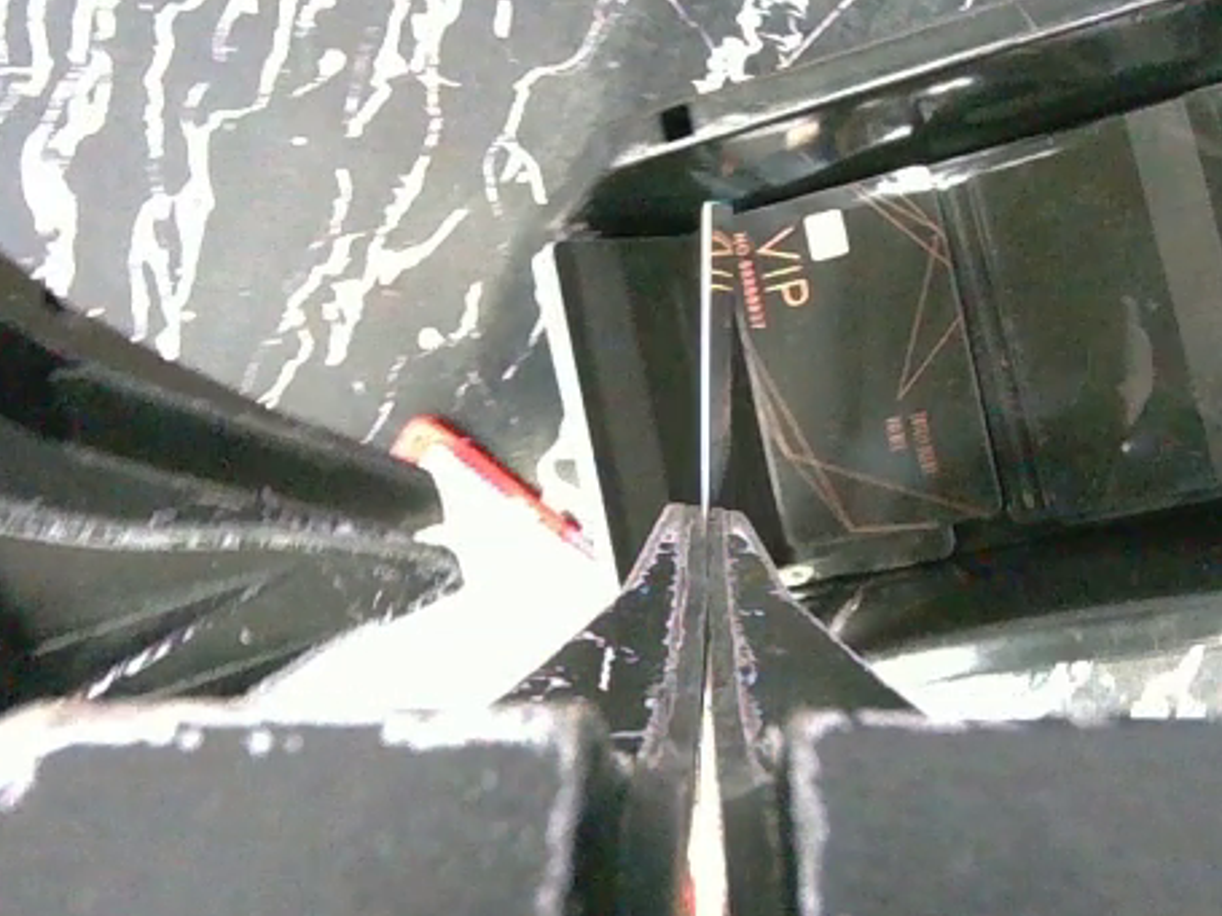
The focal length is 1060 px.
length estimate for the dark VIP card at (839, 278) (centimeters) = 8
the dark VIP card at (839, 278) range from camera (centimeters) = 26
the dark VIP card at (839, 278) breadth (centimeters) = 5
